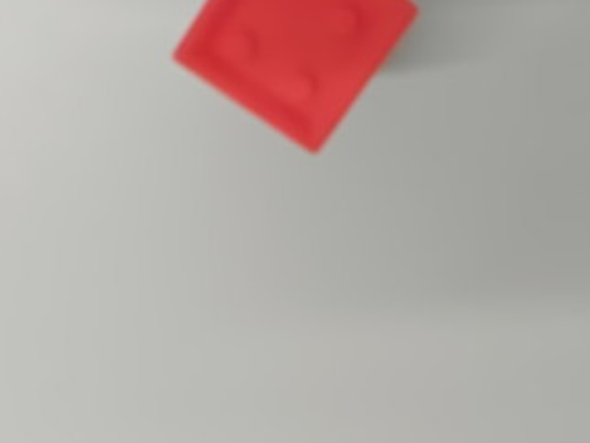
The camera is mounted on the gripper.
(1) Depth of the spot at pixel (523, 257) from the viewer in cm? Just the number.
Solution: 41.5
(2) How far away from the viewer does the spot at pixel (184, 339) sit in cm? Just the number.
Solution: 42.1
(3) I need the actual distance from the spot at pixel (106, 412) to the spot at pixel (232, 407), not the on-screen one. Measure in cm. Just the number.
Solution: 5.9
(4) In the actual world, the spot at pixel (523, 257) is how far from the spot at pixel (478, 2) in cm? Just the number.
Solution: 11.4
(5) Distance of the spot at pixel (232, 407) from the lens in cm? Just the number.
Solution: 43.2
